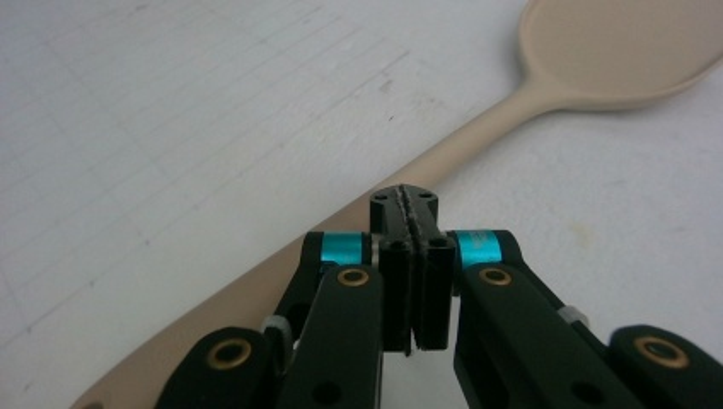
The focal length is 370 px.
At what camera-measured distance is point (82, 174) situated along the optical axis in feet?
0.578

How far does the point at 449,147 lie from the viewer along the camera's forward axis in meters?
0.161

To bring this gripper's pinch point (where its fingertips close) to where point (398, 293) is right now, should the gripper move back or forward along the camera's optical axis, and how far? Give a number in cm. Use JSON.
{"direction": "back", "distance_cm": 4.0}

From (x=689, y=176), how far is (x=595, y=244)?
0.186ft

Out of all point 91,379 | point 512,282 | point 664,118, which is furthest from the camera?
point 664,118

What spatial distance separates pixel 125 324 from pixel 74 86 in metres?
0.163

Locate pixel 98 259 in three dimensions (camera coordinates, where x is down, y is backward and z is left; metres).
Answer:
(0.023, -0.150, 0.107)

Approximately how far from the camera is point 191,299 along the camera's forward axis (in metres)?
0.138

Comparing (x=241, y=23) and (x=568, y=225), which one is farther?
(x=241, y=23)

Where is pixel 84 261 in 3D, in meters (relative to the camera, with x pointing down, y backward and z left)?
(0.024, -0.150, 0.113)

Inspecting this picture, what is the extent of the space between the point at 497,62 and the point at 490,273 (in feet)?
0.557

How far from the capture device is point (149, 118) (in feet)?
0.642

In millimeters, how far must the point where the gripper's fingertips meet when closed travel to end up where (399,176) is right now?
46

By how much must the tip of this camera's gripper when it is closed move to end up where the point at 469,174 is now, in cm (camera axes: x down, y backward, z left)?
(-1.9, -4.8, -3.8)

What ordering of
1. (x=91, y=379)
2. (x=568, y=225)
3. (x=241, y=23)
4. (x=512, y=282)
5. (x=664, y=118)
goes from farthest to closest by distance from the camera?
1. (x=241, y=23)
2. (x=664, y=118)
3. (x=568, y=225)
4. (x=91, y=379)
5. (x=512, y=282)

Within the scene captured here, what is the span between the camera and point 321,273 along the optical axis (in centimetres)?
7.5

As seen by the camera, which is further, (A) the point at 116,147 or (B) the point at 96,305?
(A) the point at 116,147

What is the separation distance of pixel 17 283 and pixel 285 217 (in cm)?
10.8

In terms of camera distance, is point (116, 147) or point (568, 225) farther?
point (116, 147)

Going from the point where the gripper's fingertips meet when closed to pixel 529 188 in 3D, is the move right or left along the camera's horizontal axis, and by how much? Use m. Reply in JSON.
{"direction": "right", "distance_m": 0.062}

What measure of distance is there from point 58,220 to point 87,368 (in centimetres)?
7.3

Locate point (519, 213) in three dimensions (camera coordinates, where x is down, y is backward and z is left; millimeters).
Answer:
(4, -149, -63)

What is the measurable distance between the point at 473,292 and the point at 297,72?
179 millimetres

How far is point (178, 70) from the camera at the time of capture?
21.7cm

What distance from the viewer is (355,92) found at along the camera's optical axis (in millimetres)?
195

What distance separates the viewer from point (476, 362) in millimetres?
65

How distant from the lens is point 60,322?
0.446 ft
